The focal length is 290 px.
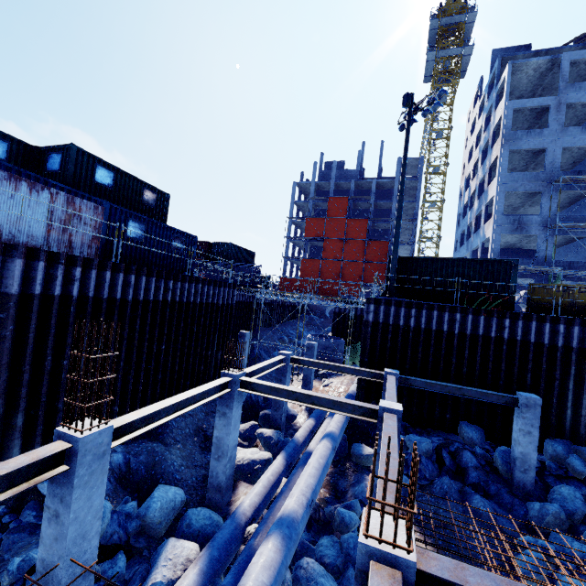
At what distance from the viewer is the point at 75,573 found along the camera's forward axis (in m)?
4.85

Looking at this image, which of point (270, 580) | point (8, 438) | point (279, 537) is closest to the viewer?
point (270, 580)

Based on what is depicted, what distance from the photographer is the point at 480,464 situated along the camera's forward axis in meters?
12.0

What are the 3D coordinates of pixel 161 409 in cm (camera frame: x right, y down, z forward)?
(-303, 269, 675)

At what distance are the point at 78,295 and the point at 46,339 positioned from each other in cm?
152

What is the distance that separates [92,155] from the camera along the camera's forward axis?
13.9 meters

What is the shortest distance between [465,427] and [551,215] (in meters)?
24.0

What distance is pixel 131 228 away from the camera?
1346 centimetres

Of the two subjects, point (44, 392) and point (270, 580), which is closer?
point (270, 580)

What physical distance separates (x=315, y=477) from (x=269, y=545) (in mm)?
2830

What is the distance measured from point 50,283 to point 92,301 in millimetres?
1419

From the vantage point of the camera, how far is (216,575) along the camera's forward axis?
6504mm

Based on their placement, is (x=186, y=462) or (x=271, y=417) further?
(x=271, y=417)

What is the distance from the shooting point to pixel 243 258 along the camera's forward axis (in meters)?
36.6

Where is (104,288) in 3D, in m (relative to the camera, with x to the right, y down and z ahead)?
(-6.32, -0.14, 9.84)

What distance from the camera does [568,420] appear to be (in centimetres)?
1248

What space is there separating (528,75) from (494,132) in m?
5.34

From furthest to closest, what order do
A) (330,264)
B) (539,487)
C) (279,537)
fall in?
(330,264), (539,487), (279,537)

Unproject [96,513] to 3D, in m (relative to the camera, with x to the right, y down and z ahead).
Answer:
(-3.42, 3.84, 5.11)

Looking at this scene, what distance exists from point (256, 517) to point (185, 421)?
628 centimetres

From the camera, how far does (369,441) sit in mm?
14188

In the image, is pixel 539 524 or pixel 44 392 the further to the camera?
pixel 539 524

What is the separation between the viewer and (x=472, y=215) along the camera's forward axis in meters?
36.1
